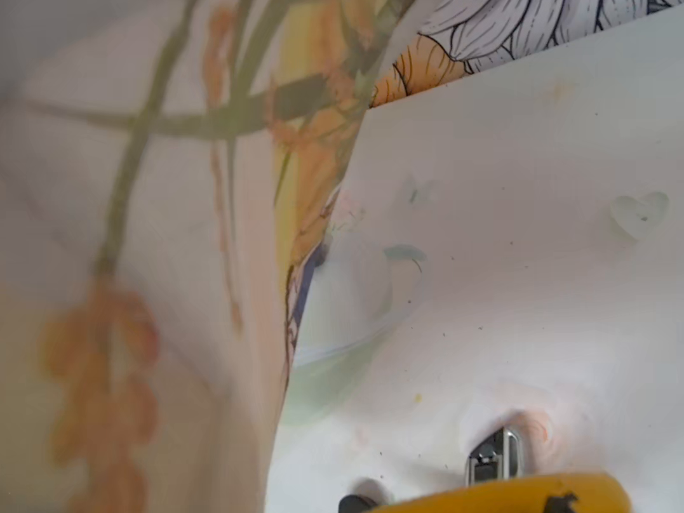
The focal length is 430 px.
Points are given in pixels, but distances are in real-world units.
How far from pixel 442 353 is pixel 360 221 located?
0.565 feet

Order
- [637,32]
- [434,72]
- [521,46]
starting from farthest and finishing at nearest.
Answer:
[434,72]
[521,46]
[637,32]

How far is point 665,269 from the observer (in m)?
0.24

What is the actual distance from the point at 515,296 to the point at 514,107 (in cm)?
17.3

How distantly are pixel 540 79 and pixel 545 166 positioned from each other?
0.09m

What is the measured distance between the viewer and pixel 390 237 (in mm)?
406

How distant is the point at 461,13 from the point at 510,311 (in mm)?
260

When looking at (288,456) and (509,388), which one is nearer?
(509,388)

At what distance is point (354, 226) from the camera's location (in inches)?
17.59

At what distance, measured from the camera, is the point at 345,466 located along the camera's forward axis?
0.33m

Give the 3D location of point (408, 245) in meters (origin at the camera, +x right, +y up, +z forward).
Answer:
(0.063, 0.009, 0.387)

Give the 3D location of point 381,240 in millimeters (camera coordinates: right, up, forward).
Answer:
(40, 14, 413)

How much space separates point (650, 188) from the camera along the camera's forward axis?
272 mm

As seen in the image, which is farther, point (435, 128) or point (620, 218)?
point (435, 128)

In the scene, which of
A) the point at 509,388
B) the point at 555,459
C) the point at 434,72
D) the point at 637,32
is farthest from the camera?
the point at 434,72

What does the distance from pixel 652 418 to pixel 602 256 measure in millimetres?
100

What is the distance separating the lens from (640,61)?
1.036 feet

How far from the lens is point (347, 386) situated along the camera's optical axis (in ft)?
1.19

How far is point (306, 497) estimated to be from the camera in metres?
0.34

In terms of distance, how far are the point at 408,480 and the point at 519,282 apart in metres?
0.15

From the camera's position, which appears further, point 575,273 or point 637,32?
point 637,32

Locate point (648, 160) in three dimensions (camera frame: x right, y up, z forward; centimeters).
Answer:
(21.5, 6.2, 28.1)

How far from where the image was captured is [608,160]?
0.982ft
